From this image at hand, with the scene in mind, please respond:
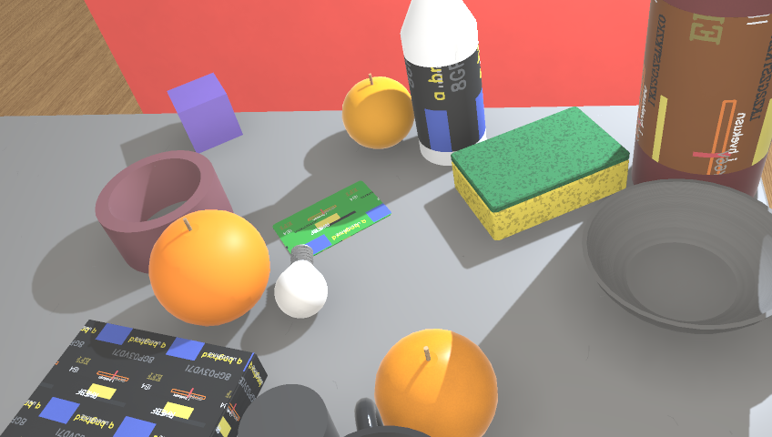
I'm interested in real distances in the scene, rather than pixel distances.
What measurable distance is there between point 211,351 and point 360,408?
157mm

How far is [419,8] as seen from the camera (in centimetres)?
47.2

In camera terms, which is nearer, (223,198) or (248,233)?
(248,233)

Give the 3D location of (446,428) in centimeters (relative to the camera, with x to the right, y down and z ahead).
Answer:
(3.1, 10.8, 33.3)

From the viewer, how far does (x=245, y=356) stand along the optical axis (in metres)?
0.413

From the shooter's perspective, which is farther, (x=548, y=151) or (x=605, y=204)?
(x=548, y=151)

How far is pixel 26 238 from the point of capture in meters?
0.582

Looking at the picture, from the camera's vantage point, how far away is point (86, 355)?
43.7 centimetres

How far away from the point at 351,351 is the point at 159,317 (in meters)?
0.156

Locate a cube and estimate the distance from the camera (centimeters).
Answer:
[205,112], 60.9 centimeters

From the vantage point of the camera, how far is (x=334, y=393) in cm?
41.3

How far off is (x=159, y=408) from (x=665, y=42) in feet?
1.250

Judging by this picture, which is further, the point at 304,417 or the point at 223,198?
the point at 223,198

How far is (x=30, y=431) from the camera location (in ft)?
1.315

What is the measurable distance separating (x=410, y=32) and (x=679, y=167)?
8.39 inches

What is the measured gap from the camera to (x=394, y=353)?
35.7cm

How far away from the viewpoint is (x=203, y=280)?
16.53 inches

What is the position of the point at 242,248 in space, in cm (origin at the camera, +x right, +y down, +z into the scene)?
(-9.6, 2.0, 43.4)
